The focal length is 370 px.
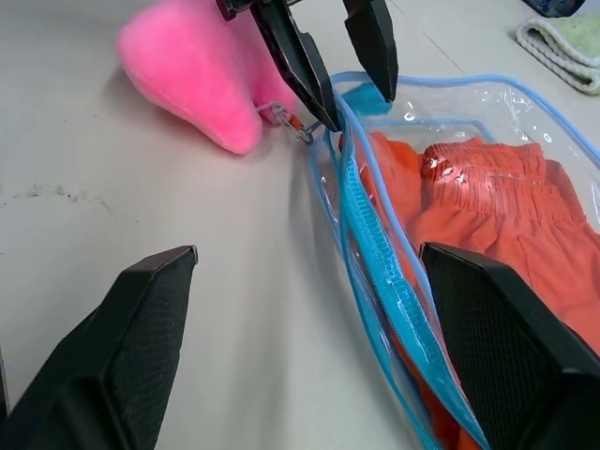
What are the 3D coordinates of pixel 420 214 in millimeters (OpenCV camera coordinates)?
(69, -5, 202)

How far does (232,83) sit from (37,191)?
0.351 feet

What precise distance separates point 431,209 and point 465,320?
136mm

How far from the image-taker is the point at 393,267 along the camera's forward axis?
14.8cm

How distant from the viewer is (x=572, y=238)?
0.221 meters

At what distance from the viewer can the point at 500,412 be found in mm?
68

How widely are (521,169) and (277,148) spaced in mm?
164

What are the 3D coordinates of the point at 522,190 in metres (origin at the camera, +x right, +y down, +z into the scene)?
(0.146, -0.021, 0.235)

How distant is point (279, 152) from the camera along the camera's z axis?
22.5 cm

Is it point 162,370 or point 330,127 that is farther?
point 330,127

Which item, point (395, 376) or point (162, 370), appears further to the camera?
point (395, 376)

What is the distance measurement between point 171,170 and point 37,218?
6.4cm

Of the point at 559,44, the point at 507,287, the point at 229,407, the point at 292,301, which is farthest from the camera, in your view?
the point at 559,44

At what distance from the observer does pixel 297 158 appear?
0.227 metres

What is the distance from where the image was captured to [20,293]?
14.3 cm

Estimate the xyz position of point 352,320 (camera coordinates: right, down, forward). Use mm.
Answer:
(28, 46, 176)

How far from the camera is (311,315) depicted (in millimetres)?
171

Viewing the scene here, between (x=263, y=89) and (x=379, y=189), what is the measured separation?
0.316ft

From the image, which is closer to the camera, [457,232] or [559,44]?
[457,232]

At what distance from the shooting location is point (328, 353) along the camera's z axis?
163 millimetres

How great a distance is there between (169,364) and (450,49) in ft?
1.388

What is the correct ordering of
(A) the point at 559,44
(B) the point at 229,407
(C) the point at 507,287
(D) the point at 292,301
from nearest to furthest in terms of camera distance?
(C) the point at 507,287
(B) the point at 229,407
(D) the point at 292,301
(A) the point at 559,44

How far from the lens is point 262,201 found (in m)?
0.200
